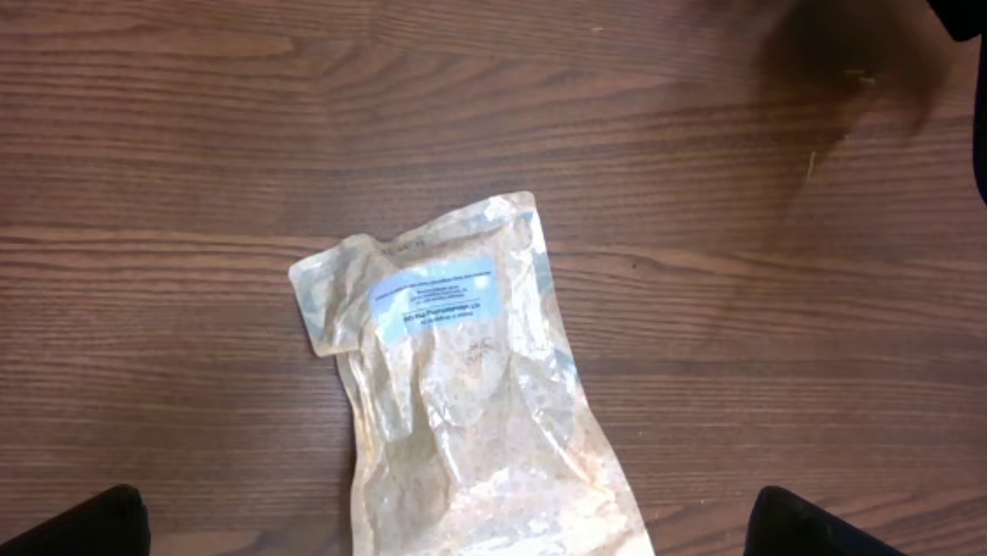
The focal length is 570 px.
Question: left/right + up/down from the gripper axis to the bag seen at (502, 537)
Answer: 1.4 in to the right / 6.4 in down.

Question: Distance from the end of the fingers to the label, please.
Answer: Approx. 8.5 in.

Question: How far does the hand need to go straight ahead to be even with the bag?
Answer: Approx. 5.7 in.

